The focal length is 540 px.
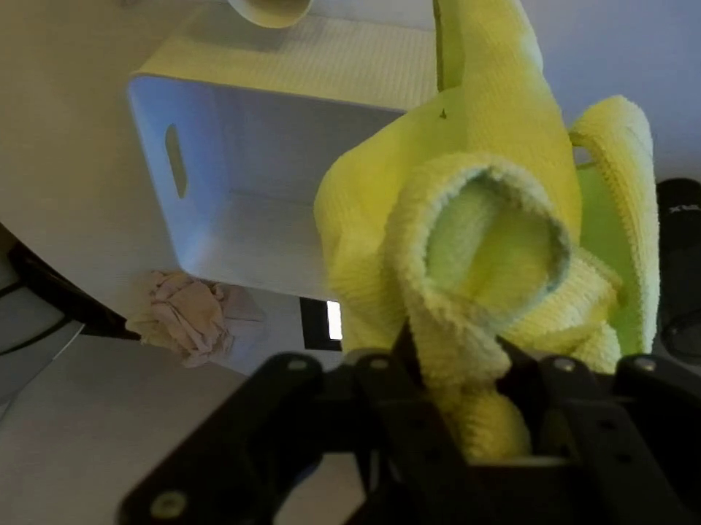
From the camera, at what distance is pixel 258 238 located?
72.2 cm

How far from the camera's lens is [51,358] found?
4.101 feet

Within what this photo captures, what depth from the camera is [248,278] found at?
2.226ft

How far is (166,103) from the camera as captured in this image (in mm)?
546

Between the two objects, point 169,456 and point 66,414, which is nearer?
point 169,456

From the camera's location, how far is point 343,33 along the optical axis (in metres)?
0.535

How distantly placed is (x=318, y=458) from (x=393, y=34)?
509mm

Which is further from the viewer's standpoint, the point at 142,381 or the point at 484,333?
the point at 142,381

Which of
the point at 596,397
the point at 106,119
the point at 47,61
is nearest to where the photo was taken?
the point at 596,397

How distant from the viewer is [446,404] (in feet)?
0.339

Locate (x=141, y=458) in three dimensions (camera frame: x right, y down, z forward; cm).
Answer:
(-79.9, 75.0, 202.9)

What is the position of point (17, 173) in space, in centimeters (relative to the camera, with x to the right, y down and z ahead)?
(-53.2, -14.3, 84.7)

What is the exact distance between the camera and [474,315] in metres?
0.132

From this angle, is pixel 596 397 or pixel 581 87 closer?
pixel 596 397

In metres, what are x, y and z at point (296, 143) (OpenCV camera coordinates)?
(-0.070, -0.153, 0.686)

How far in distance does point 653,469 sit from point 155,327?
3.591 feet

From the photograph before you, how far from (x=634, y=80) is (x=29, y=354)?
4.231 feet

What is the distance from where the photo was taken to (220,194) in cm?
74.3

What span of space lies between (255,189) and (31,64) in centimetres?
32.0

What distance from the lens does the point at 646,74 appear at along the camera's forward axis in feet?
1.821

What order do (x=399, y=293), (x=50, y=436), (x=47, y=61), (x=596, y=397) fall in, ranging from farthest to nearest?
(x=50, y=436) > (x=47, y=61) > (x=399, y=293) > (x=596, y=397)

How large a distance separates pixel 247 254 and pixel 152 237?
29.2 centimetres

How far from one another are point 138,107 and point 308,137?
0.231 metres
